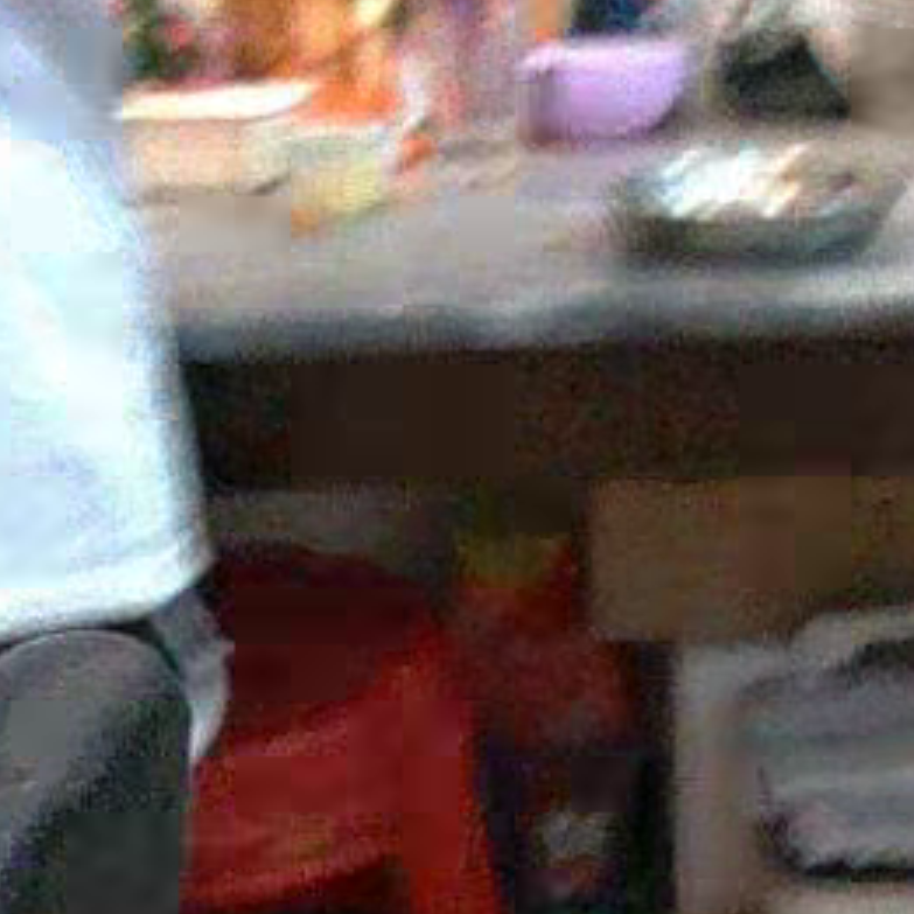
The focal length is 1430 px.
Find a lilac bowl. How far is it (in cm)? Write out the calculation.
Pixel: (590, 85)
Edge pixels: (527, 89), (684, 89)
Size in pixels = 684 - 527 = 157 px
Real size ≈ 12.4 cm
Distance = focal length × real size / size in pixels = 1430 × 12.4 / 157 = 112.9 cm
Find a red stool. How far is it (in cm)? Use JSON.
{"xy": [341, 775], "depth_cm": 88.3}
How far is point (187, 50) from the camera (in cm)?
114.0
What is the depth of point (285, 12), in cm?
116.4
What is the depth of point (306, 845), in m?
0.878
